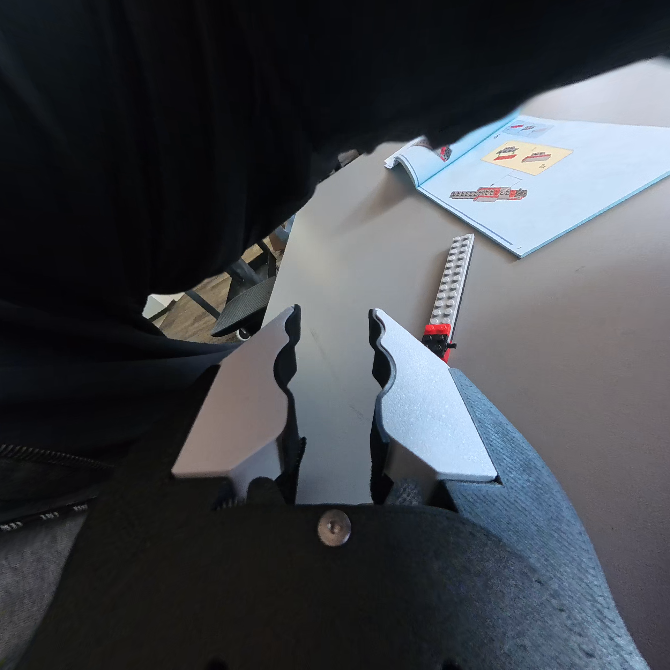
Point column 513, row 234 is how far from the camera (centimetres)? roughly 21.2 centimetres
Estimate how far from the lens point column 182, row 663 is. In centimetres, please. roughly 3.7 centimetres
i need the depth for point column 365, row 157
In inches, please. roughly 21.5 inches
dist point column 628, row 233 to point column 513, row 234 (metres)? roughly 0.063 metres
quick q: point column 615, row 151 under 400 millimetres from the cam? yes
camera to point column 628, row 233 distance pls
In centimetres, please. roughly 16.5 centimetres
